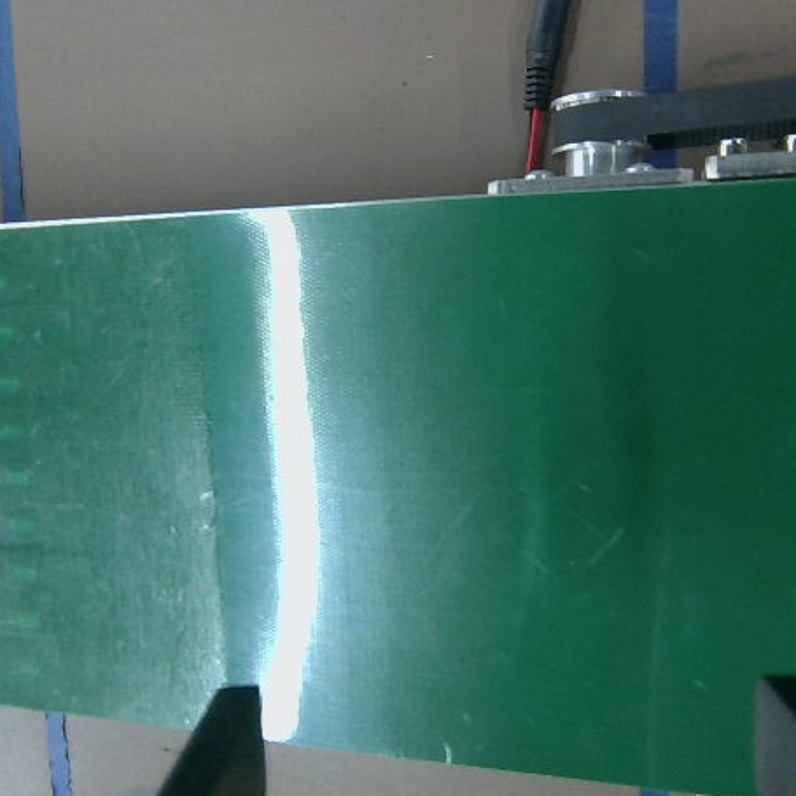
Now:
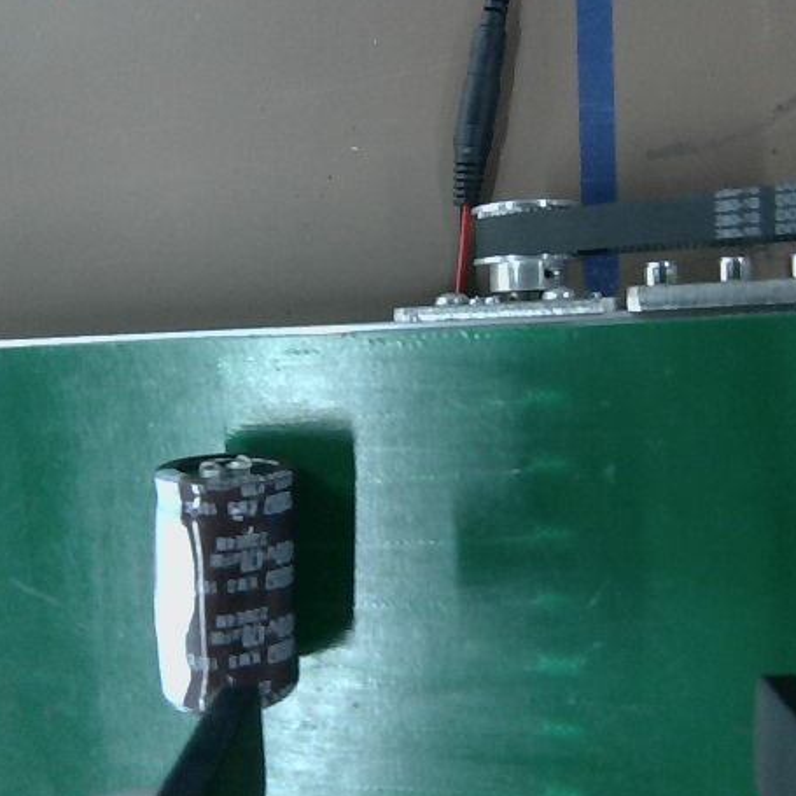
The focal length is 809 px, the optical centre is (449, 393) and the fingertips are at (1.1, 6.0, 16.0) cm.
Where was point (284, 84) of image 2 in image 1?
out of view
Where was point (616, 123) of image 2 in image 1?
[678, 34]
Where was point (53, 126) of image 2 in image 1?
[137, 35]
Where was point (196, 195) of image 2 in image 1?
[276, 99]
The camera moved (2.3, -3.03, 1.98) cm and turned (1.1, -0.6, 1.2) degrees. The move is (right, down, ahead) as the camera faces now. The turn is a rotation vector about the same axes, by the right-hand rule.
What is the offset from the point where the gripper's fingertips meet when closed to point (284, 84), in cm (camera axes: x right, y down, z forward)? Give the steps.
In image 1: out of view, so can't triangulate
Depth ≈ 25.0 cm
Right of the camera = (x - centre x) · depth / focal length = (284 - 449) · 25.0 / 809 = -5.1 cm
Down from the camera = (y - centre y) · depth / focal length = (84 - 393) · 25.0 / 809 = -9.5 cm
From the fingertips = (right, down, depth) - fingertips = (-5.1, -9.5, 25.0) - (1.1, 6.0, 16.0) = (-6.2, -15.5, 9.0) cm
If I closed now, would that point be between the fingertips? no
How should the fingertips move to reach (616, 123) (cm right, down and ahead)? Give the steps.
In image 1: (678, 34)
Lens distortion: small
With the camera's turn undone = (678, 34) rotated by (-1.1, 0.6, -1.2) degrees = (678, 47)
Disparity in y = 47 - 123 = -76 px
Pixels from centre = 47 - 393 = -346 px
Depth = (focal length · move down - pixels from centre · move ahead) / disparity = (809 · (-3.03) - (-346) · 1.98) / (-76) = (-2451.27 - (-685.08)) / (-76) = -1766.19 / (-76) = 23.2 cm
Right of the camera = (x - centre x) · depth / focal length = (616 - 449) · 23.2 / 809 = 4.8 cm
Down from the camera = (y - centre y) · depth / focal length = (123 - 393) · 23.2 / 809 = -7.7 cm
From the fingertips = (right, down, depth) - fingertips = (4.8, -7.7, 23.2) - (1.1, 6.0, 16.0) = (3.7, -13.7, 7.2) cm
If I closed now, would that point be between the fingertips? no
